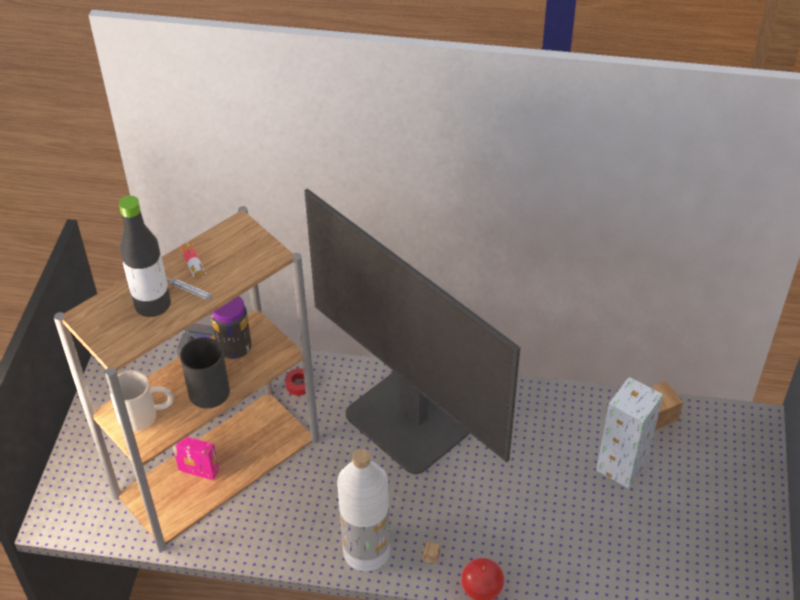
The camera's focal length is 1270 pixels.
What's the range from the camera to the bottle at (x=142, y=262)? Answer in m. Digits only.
1.98
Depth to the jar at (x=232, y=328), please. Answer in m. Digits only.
2.28
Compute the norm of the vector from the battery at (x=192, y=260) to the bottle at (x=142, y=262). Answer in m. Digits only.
0.16
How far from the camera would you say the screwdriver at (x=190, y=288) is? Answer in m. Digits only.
2.10
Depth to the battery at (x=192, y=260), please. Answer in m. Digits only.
2.13
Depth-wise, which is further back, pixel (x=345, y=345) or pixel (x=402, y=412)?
pixel (x=345, y=345)
